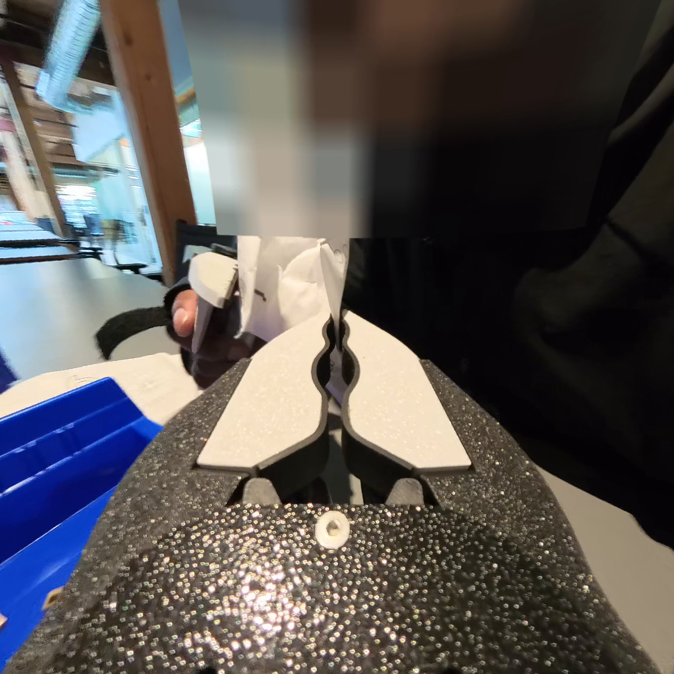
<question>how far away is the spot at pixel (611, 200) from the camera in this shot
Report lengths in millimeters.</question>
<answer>Maybe 218 mm.</answer>
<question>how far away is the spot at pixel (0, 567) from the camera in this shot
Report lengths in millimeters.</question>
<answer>Maybe 203 mm.</answer>
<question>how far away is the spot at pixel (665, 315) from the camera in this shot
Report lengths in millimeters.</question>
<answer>Maybe 204 mm.</answer>
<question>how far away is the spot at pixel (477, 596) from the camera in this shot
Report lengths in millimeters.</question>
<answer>Maybe 42 mm.</answer>
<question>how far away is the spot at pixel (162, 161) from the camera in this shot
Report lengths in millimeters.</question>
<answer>Maybe 1270 mm.</answer>
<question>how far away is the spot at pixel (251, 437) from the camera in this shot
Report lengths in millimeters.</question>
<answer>Maybe 69 mm.</answer>
